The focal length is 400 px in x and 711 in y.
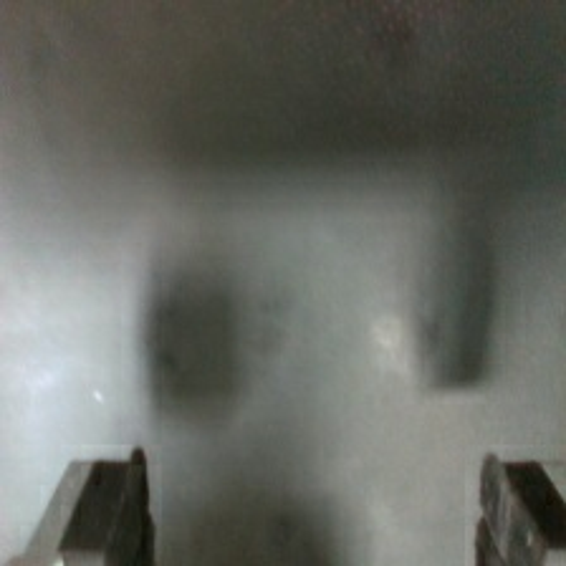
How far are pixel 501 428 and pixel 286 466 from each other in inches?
2.25

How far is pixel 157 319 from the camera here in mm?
96

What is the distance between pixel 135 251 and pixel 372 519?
7.5 centimetres

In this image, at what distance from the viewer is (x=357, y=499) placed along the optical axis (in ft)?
0.362

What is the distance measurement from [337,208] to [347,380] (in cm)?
2.6

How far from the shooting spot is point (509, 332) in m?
0.099

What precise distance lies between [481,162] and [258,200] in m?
0.049

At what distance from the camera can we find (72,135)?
8.5 cm

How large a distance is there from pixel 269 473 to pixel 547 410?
0.074m

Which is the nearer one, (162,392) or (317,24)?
(317,24)

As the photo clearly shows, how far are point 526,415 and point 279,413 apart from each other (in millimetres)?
65

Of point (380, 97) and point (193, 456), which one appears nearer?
point (380, 97)

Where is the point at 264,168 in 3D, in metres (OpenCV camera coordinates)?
(-0.005, -0.014, 0.088)

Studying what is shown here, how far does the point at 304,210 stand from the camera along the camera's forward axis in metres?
0.090

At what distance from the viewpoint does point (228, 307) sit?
9.6cm

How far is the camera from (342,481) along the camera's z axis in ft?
0.357

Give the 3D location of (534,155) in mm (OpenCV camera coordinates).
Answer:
(55, -15, 88)

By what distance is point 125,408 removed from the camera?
10.2 cm

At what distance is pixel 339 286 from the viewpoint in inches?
3.74

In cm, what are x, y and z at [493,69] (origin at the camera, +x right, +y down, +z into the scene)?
(4.3, -2.5, 8.4)

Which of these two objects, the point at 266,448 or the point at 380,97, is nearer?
the point at 380,97
